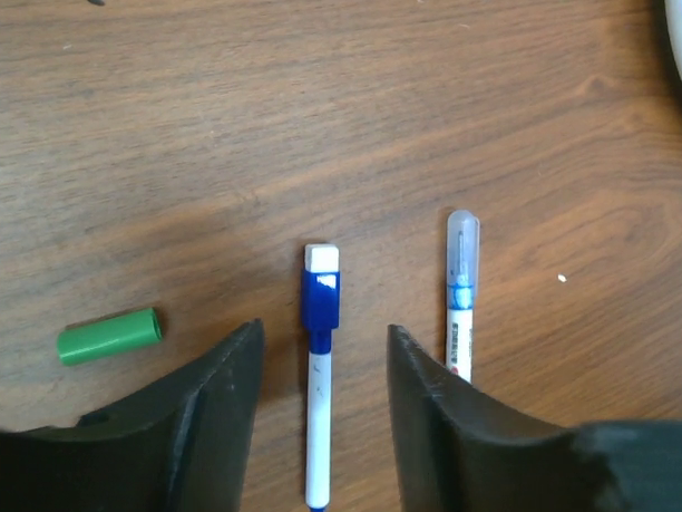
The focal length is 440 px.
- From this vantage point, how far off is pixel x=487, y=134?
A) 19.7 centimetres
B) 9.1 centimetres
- A) 19.7 centimetres
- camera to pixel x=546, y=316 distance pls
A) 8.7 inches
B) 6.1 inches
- A) 8.7 inches
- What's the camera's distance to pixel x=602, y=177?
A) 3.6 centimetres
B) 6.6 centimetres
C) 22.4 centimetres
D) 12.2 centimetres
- C) 22.4 centimetres
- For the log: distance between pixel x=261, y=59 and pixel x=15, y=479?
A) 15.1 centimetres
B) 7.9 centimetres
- A) 15.1 centimetres
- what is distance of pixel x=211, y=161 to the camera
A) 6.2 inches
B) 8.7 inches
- A) 6.2 inches
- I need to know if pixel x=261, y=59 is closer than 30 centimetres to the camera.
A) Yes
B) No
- A) Yes
